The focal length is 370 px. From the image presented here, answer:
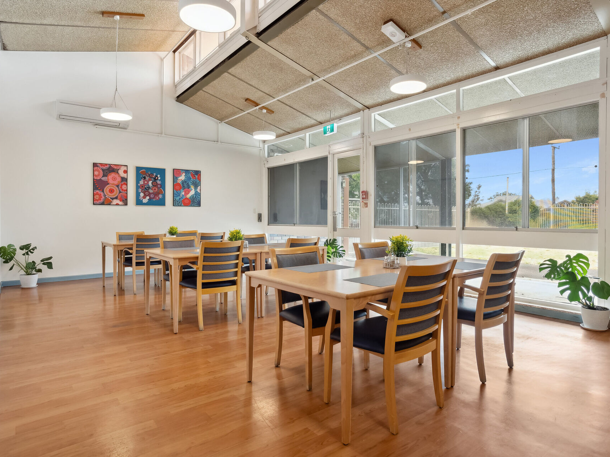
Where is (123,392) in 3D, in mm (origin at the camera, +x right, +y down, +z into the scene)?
(-1200, 1092, 2514)

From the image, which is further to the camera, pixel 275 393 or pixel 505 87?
pixel 505 87

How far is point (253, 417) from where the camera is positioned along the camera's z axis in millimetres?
2179

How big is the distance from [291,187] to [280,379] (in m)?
6.50

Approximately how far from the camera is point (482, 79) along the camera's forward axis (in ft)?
16.3

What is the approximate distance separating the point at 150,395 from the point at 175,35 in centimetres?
669

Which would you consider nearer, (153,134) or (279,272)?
(279,272)

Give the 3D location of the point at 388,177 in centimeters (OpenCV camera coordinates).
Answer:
(144, -88, 636)

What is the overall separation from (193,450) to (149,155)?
7156mm

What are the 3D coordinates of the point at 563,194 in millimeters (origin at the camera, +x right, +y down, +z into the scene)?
(3015, -398, 4267)

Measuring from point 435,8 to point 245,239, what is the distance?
387 cm

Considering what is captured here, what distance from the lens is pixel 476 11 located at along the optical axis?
3.97 meters

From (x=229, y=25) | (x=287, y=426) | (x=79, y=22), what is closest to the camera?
(x=287, y=426)

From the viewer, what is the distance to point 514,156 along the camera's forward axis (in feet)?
15.5

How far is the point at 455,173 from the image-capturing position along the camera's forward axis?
17.5ft

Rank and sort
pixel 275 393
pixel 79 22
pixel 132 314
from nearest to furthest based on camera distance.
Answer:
pixel 275 393 < pixel 132 314 < pixel 79 22

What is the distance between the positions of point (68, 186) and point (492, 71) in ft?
24.1

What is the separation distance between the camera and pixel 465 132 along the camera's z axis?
17.2 feet

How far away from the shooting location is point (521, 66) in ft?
15.1

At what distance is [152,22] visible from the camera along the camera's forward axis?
20.1ft

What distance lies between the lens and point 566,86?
165 inches

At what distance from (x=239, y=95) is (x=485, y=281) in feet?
20.7

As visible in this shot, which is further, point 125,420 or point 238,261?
point 238,261
